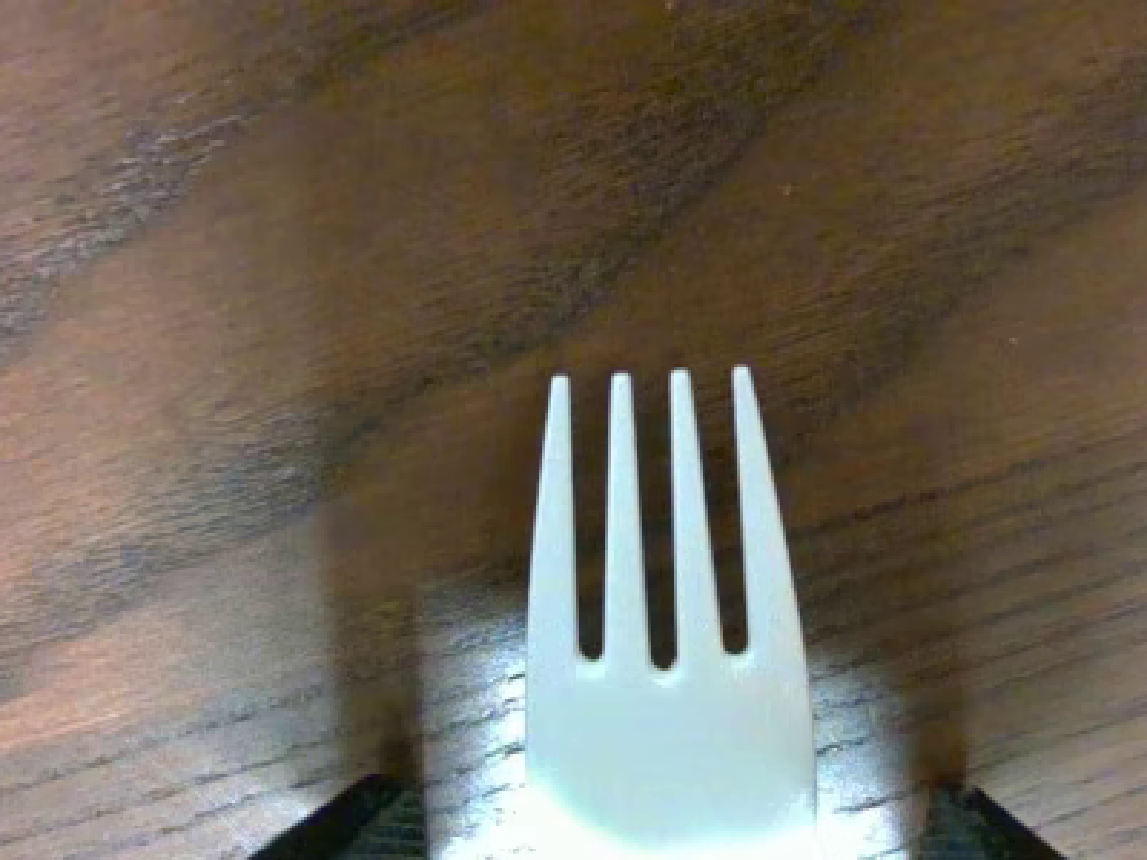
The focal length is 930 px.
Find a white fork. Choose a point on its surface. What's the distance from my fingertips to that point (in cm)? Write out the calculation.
Where the fingertips would meet: at (663, 853), depth ≈ 9.5 cm
White fork: at (669, 749), depth ≈ 7.7 cm
Ahead = object depth - fingertip depth = 7.7 - 9.5 = -1.8 cm
Right of the fingertips ≈ 0.1 cm
Down from the fingertips ≈ -1.5 cm
Straight-line distance = √(ahead² + right² + down²) = √((-1.8)² + 0.1² + (-1.5)²) = 2.3 cm
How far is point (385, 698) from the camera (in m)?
0.091
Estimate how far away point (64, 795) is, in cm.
9.6
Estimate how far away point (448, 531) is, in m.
0.085
